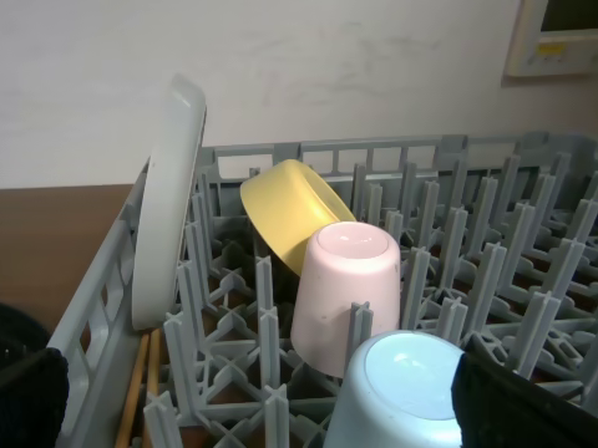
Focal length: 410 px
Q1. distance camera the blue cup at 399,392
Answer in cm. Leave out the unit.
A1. 16.8

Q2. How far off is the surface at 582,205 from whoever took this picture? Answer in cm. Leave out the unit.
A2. 41.0

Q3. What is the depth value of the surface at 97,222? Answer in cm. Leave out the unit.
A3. 50.8

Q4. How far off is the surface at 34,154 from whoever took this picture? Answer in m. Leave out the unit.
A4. 0.570

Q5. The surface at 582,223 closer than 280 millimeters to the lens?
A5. No

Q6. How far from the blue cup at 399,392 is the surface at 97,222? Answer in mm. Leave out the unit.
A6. 462

